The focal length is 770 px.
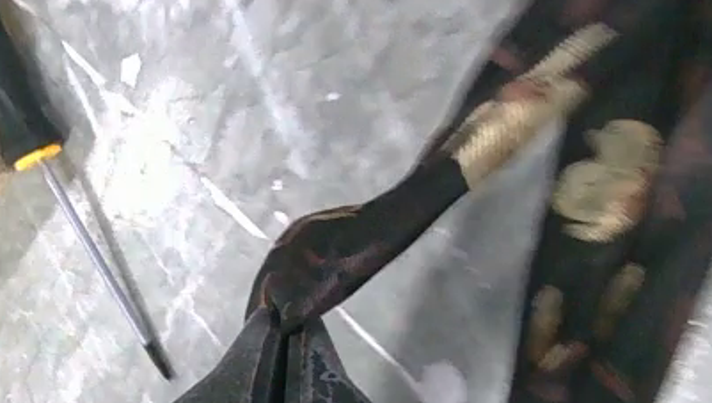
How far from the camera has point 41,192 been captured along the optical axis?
0.232 m

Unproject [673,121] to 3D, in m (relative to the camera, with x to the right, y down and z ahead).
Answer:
(0.075, -0.019, 0.185)

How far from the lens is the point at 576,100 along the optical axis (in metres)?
0.188

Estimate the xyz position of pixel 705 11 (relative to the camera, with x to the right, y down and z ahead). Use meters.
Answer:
(0.080, -0.043, 0.181)

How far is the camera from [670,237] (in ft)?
0.614

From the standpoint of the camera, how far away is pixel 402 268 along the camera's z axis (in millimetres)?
209

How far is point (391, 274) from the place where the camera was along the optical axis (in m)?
0.210

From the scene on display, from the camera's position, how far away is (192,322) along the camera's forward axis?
22.6 centimetres

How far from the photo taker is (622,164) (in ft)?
0.620

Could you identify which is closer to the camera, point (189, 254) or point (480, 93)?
point (480, 93)

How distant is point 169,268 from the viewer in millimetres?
225

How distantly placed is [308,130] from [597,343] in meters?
0.094

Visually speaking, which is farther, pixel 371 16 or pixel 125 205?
pixel 125 205

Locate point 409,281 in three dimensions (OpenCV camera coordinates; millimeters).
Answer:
(14, 22, 209)

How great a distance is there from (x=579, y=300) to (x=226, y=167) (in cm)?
10.2

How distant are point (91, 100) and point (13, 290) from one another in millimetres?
68

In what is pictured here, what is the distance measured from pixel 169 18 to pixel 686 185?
5.58 inches

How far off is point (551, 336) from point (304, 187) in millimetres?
77

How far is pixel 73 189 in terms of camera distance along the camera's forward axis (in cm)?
22.9

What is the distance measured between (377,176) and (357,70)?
0.029 m
